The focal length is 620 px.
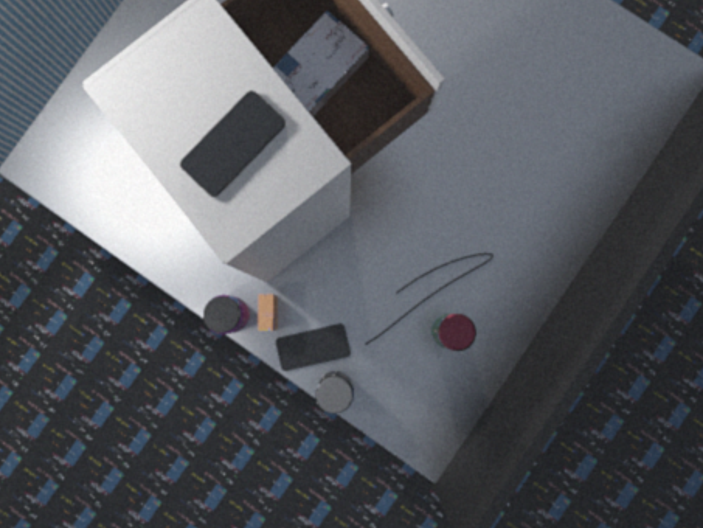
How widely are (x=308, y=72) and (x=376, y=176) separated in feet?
1.255

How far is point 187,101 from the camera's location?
0.897 meters

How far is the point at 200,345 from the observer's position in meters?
2.060

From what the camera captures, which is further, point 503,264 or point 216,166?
point 503,264

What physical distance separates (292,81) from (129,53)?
0.253 m

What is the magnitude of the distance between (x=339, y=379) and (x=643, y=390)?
131.5 centimetres

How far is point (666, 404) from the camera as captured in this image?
6.748 ft

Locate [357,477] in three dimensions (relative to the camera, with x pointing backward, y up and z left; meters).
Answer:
(-2.027, -0.698, -0.020)

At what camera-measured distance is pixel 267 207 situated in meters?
0.884

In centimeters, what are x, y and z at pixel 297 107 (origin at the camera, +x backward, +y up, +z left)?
(-89.7, 22.5, 7.9)

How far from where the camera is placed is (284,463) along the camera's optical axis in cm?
202.9

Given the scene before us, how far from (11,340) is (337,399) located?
4.629 feet

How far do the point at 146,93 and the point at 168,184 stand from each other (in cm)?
13.7

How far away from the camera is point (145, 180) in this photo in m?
1.349

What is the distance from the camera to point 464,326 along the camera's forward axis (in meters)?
1.217

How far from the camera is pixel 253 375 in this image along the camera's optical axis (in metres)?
2.053

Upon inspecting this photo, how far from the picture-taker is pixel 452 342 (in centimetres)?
121.5

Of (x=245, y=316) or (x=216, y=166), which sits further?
(x=245, y=316)

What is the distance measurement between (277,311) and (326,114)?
457 mm

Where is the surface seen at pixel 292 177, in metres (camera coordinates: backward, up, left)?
(-0.888, 0.123, 0.085)
